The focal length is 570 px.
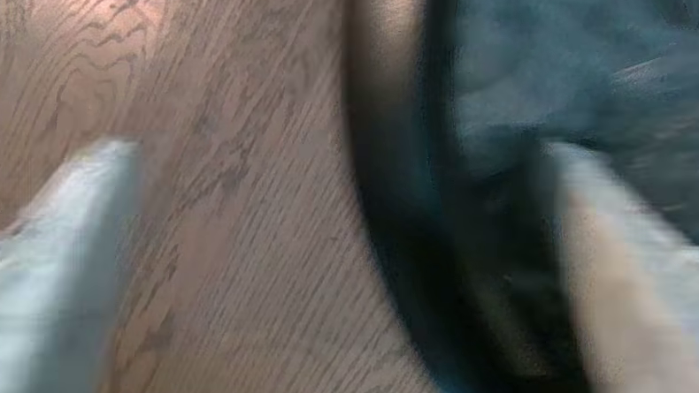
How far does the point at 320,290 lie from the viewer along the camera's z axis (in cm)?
44.8

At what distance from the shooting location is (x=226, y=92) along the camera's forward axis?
1.488ft

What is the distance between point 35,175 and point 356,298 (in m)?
0.31

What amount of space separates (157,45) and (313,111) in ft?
0.49

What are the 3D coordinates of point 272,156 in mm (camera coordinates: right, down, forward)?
(-62, -32, 449)

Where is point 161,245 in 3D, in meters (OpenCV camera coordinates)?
(-0.163, 0.043, 0.475)

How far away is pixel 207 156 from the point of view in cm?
46.1

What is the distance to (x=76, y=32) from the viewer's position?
0.48m

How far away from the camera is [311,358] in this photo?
0.45 meters

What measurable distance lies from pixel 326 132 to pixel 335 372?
0.19 metres

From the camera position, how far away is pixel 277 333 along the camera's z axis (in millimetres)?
458

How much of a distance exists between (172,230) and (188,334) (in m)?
0.09

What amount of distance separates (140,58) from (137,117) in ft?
0.16

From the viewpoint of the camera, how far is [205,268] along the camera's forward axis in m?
0.47

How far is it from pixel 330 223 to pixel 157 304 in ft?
0.56

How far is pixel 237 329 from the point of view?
1.526 ft

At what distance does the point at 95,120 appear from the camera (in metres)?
0.48

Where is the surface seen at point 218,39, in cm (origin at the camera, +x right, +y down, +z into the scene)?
(-10.7, -12.8, 45.2)
